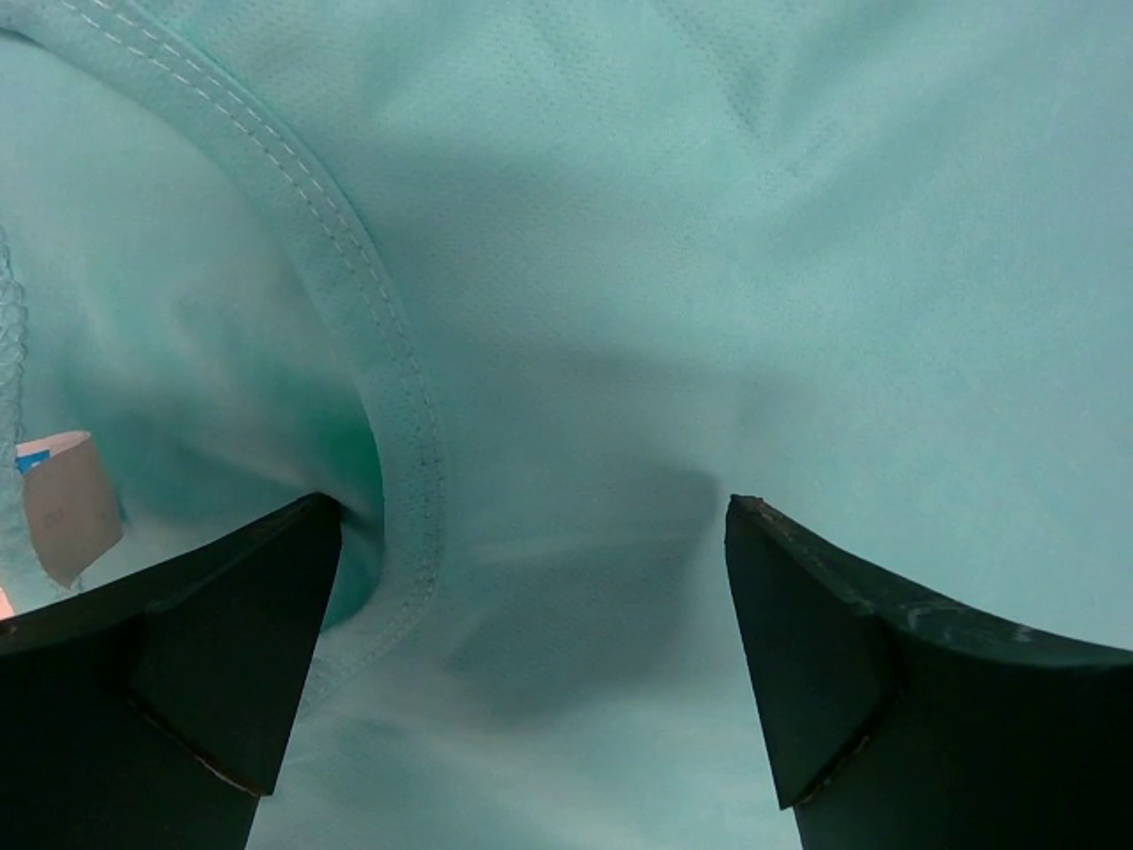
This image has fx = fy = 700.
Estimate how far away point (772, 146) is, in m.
0.128
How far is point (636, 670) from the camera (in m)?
0.165
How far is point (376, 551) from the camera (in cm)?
14.3
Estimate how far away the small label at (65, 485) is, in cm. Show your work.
Physical size ≈ 2.5 cm
Edge pixels: (53, 436), (86, 569)
Size in the image = √((86 − 53)² + (569 − 436)²) = 137 px
Distance = focal length × physical size ÷ size in the image = 700 × 2.5 ÷ 137 = 12.8 cm
